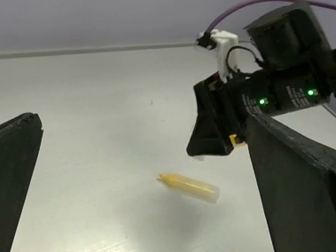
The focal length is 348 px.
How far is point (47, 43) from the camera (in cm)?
79.3
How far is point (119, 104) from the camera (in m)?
0.688
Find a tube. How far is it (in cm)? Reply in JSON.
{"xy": [189, 188], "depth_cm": 56.6}
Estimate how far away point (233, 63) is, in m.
0.460
